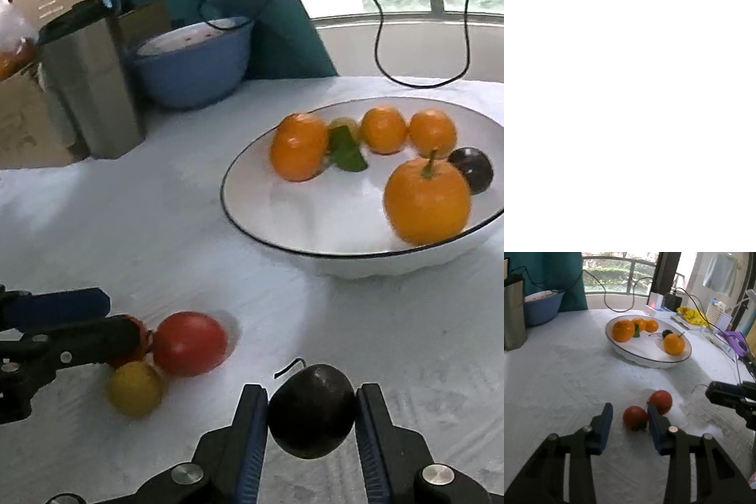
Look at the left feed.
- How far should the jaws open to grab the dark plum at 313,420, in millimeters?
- Something like 28 mm.
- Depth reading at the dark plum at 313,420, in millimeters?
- Roughly 109 mm from the viewpoint.
